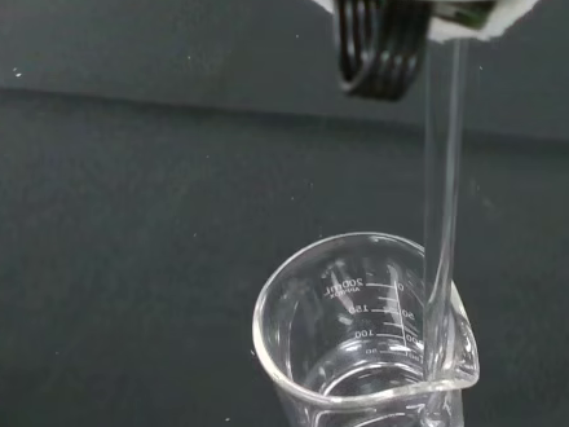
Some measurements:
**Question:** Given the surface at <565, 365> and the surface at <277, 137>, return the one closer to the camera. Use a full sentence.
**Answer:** Comparing the surface at <565, 365> and the surface at <277, 137>, the smaller distance from the camera belongs to the surface at <565, 365>.

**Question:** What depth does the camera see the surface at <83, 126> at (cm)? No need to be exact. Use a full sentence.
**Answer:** The camera sees the surface at <83, 126> at a depth of 50 cm.

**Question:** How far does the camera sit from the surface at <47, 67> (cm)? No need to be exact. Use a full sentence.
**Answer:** In camera coordinates, the surface at <47, 67> has a depth of 55 cm.

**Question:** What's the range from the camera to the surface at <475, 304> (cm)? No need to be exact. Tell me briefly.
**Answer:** The depth of the surface at <475, 304> is 36 cm.

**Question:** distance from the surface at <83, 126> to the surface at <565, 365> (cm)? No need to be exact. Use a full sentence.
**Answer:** From the surface at <83, 126> to the surface at <565, 365> it is 32 cm.

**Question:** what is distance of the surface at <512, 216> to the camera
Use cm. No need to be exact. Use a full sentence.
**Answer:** The distance from the camera to the surface at <512, 216> is 39 cm.

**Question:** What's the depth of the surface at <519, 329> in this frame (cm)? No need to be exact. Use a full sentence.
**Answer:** The range from the camera to the surface at <519, 329> is 35 cm.

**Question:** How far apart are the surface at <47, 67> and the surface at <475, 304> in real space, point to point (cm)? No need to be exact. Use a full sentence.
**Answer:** The vector from the surface at <47, 67> to the surface at <475, 304> has a length of 34 cm.

